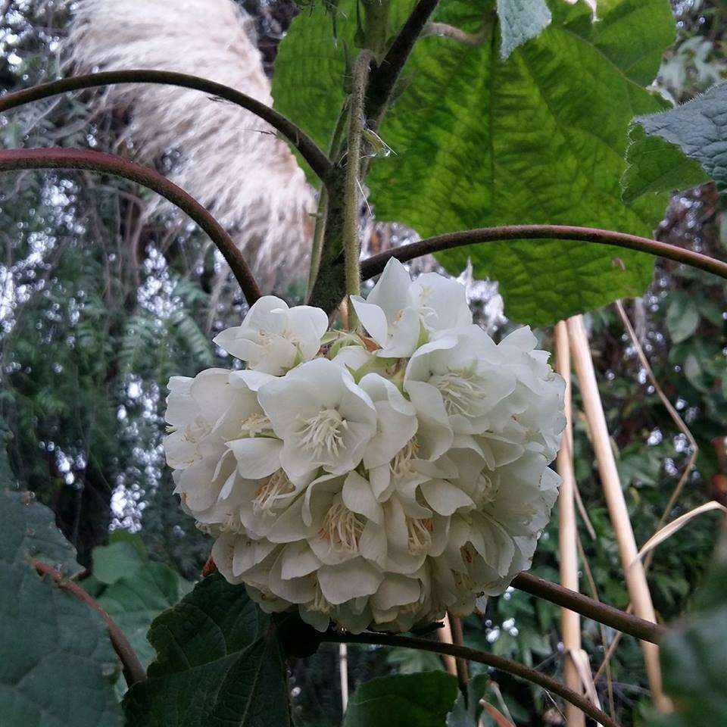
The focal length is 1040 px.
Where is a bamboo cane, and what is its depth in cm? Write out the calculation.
Location: (616, 500)
Opposite edges: (573, 319), (664, 709)
Apparent size = sqrt((664 - 573)**2 + (709 - 319)**2) = 400 px
True size ~ 25.3 cm
Depth = focal length * true size / apparent size = 1040 * 25.3 / 400 = 65.8 cm
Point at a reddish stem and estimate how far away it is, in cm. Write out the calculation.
Location: (113, 628)
Opposite edges: (34, 560), (145, 678)
Apparent size = sqrt((145 - 34)**2 + (678 - 560)**2) = 162 px
True size ~ 5.7 cm
Depth = focal length * true size / apparent size = 1040 * 5.7 / 162 = 36.6 cm
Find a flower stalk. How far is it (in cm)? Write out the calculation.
Location: (354, 179)
Opposite edges: (350, 329), (361, 52)
Apparent size = sqrt((361 - 350)**2 + (329 - 52)**2) = 277 px
True size ~ 9.6 cm
Depth = focal length * true size / apparent size = 1040 * 9.6 / 277 = 36.0 cm
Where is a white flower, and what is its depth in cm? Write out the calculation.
Location: (370, 457)
Opposite edges: (173, 472), (558, 442)
Apparent size = sqrt((558 - 173)**2 + (472 - 442)**2) = 386 px
True size ~ 12.2 cm
Depth = focal length * true size / apparent size = 1040 * 12.2 / 386 = 32.9 cm
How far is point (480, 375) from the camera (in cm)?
32.8
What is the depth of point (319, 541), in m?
0.326
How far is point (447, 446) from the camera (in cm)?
31.9
